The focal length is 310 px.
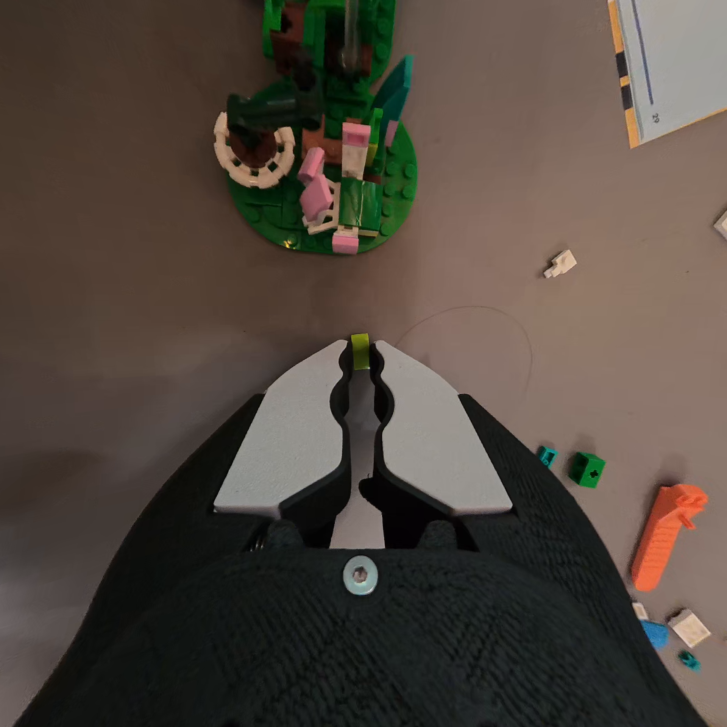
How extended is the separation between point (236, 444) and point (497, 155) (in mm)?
156

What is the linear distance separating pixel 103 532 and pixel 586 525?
0.698 ft

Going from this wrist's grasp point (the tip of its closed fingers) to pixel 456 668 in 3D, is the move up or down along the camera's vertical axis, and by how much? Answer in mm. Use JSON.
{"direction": "down", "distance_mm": 49}

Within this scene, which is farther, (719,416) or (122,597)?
(719,416)

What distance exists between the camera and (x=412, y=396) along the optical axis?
3.73 inches

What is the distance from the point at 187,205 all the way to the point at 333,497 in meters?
0.13

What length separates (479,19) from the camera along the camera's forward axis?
0.12 meters

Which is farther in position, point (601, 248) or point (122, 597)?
point (601, 248)

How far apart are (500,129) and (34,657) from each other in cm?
36.5

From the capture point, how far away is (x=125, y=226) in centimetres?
13.0

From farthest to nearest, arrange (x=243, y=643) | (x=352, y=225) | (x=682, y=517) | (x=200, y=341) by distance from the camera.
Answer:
(x=682, y=517) → (x=200, y=341) → (x=352, y=225) → (x=243, y=643)

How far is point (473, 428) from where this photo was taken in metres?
0.08

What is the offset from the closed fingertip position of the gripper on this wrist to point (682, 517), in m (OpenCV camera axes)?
(0.177, 0.093, 0.024)

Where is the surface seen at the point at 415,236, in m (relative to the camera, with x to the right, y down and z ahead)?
(0.024, -0.058, 0.140)

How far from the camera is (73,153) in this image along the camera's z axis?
0.405 ft

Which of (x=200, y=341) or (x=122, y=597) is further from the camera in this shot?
(x=200, y=341)

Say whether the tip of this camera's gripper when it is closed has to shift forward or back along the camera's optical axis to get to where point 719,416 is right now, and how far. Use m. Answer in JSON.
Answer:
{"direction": "forward", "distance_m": 0.026}

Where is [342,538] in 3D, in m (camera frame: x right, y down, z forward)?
(-0.012, 0.098, 0.171)

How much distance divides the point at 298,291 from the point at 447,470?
104mm

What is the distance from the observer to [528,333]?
0.15 metres

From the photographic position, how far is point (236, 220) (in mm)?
133

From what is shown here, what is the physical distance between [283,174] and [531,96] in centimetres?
11.2

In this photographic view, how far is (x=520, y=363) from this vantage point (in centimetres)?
15.6

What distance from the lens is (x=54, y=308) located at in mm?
135

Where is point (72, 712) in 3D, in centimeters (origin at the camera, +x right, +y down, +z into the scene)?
(-3.6, 4.3, 3.8)

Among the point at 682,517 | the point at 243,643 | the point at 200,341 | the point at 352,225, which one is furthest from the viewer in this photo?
the point at 682,517

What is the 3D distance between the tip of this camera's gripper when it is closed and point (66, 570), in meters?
0.20
